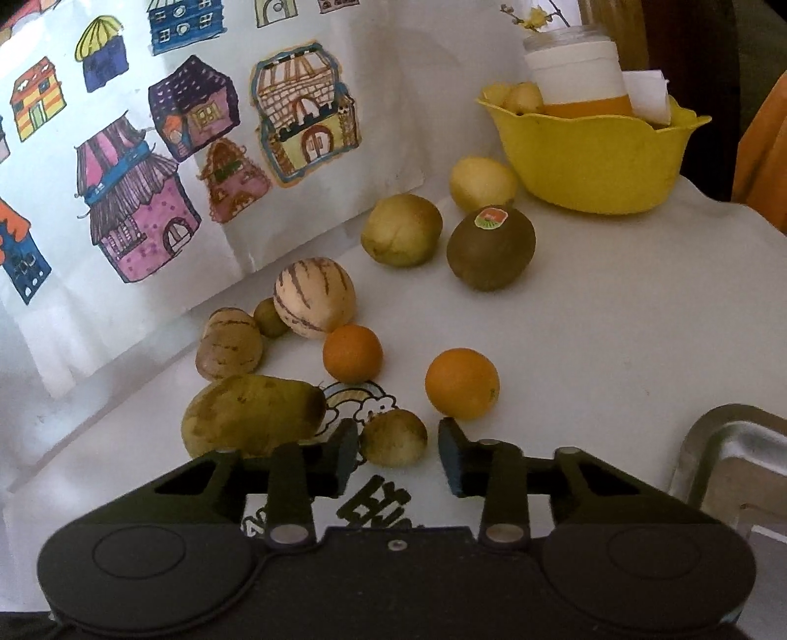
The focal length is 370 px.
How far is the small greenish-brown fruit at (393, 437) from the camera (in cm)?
15.8
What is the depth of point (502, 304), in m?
0.227
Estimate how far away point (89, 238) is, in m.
0.177
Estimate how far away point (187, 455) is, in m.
0.193
